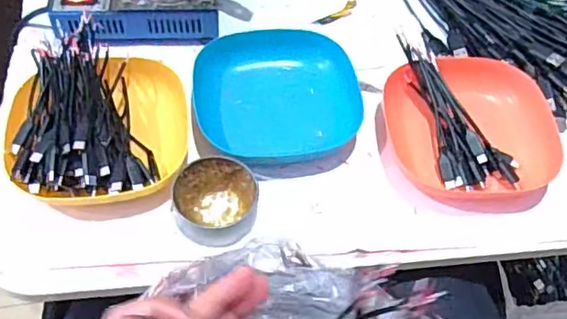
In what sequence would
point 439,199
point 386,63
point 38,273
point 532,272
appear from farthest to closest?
point 532,272, point 386,63, point 439,199, point 38,273

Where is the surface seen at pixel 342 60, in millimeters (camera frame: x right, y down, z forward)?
(52, -88, 512)

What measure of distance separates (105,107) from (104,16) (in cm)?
10.7

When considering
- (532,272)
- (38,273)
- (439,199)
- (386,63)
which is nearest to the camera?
(38,273)

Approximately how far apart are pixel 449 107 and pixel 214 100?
0.20 m

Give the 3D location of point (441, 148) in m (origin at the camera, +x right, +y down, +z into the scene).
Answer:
(0.131, -0.009, 0.482)

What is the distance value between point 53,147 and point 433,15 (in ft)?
1.24

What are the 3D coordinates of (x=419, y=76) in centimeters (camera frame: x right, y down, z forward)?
(11.8, -7.2, 50.3)

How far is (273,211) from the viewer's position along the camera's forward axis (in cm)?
45.1

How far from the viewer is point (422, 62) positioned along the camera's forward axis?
0.50 meters

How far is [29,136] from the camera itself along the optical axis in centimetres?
44.4

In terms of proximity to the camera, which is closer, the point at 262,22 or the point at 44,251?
the point at 44,251

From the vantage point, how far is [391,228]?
45.3 centimetres

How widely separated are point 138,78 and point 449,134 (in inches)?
10.77

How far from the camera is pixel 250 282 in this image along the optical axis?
0.31 m

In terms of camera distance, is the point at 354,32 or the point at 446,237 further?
the point at 354,32

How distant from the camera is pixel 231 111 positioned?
50.2 centimetres

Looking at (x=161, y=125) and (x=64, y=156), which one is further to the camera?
(x=161, y=125)

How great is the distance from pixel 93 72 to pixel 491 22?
375mm

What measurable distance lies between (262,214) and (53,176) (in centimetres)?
15.4

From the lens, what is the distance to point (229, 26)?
22.71 inches

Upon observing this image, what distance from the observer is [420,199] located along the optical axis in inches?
18.34

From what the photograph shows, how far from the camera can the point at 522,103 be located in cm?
49.3
